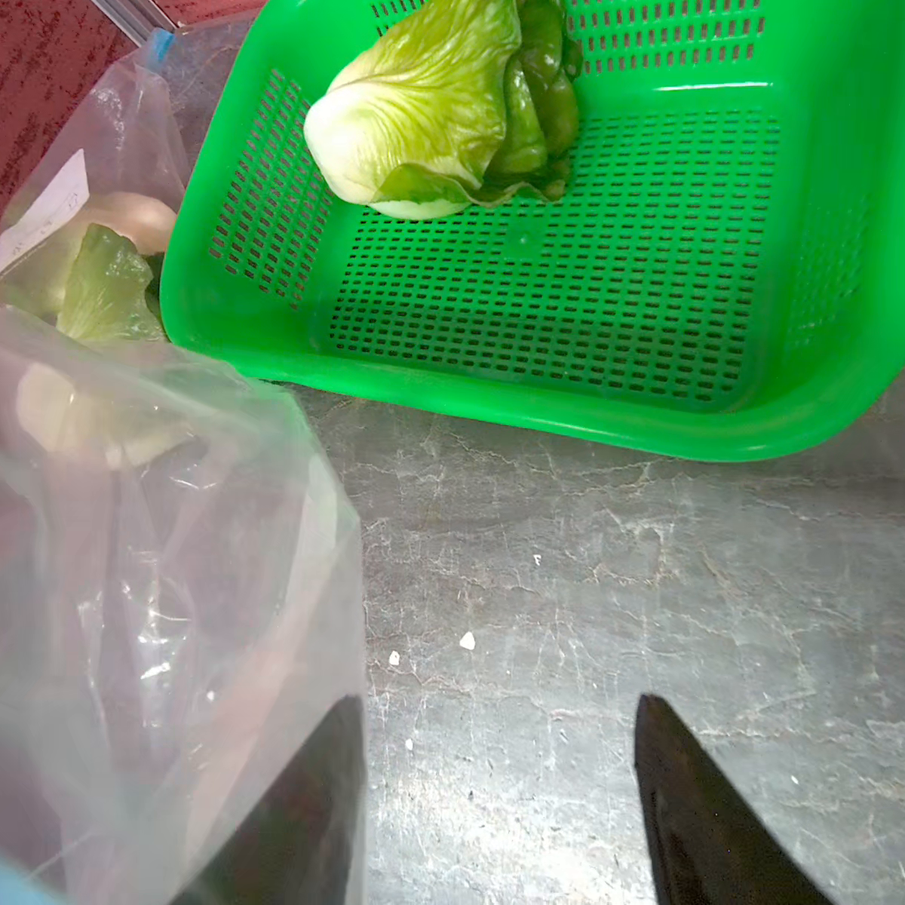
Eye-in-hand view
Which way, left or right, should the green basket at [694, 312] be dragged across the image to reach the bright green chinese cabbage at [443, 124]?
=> left
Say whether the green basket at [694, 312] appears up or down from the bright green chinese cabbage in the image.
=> down
